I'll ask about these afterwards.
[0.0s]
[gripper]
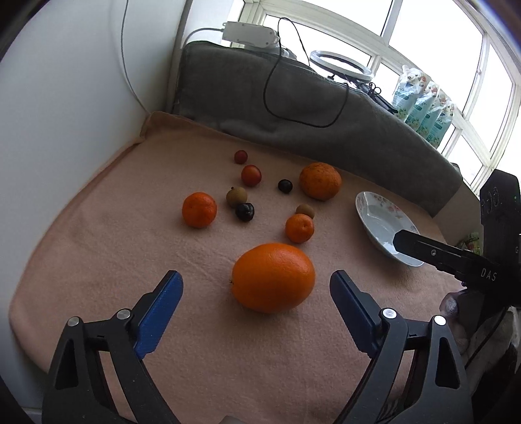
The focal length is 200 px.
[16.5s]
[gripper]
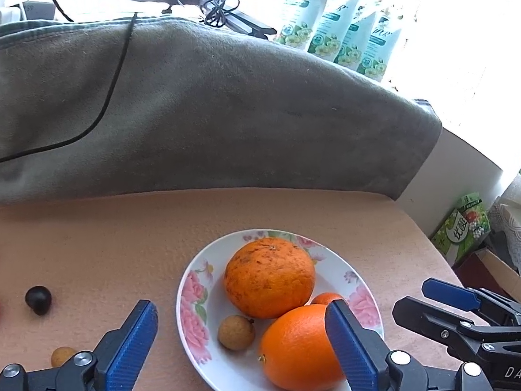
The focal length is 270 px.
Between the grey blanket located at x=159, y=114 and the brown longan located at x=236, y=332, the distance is 19.1cm.
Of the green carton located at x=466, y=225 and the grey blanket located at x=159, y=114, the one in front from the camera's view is the grey blanket.
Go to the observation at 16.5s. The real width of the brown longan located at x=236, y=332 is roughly 2.8cm.
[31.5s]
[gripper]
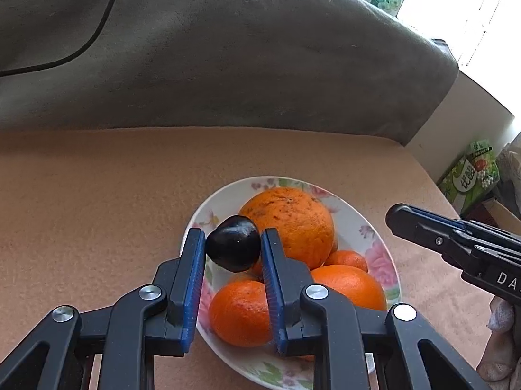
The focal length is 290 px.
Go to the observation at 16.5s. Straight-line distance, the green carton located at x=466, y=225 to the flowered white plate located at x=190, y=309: 79.2cm.
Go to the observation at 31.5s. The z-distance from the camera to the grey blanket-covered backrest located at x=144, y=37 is 20.0cm.
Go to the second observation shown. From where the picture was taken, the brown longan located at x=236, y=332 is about 18.8cm away.
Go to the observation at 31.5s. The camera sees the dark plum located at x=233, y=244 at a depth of 11.3cm.
